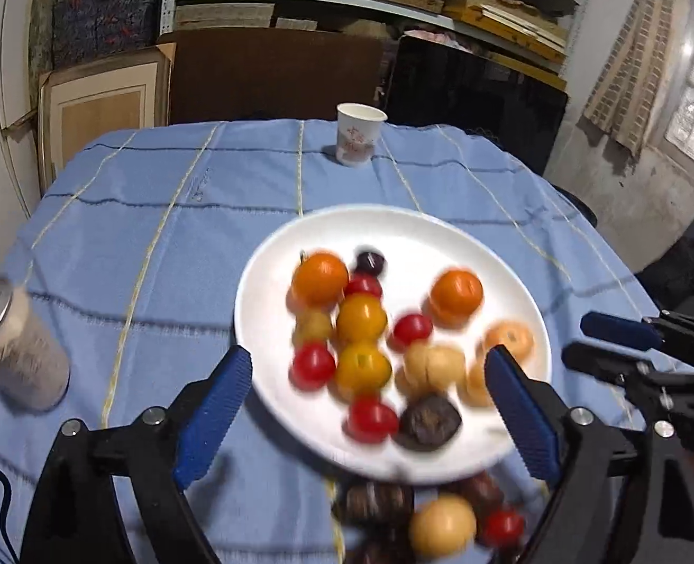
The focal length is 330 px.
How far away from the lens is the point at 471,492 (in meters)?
0.151

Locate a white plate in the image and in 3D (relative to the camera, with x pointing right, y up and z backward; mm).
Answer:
(414, 238), at (69, 44, -326)

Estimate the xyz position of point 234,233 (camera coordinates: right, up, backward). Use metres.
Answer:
(-0.117, 0.049, -0.320)

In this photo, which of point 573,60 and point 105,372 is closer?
point 105,372

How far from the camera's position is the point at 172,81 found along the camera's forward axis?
0.927 m

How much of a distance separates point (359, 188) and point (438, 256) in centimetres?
16.5

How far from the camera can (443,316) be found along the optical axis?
10.26 inches

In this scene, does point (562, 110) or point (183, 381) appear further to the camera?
point (562, 110)

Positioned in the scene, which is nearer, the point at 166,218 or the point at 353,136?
the point at 166,218

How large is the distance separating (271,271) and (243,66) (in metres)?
1.123

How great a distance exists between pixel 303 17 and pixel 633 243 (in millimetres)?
1758

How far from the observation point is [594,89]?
104.8 centimetres

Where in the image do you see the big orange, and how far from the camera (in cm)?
(319, 280), 23.3 cm

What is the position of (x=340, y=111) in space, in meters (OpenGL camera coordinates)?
(-0.011, 0.238, -0.414)

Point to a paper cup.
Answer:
(359,135)

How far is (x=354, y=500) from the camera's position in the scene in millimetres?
154

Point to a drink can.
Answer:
[12, 344]

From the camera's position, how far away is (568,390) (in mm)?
237

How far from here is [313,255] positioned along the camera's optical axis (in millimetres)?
240

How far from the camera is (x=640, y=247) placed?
103.4 centimetres

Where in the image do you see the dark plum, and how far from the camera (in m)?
(371, 263), 0.268 m

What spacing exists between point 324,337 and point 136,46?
1408 mm
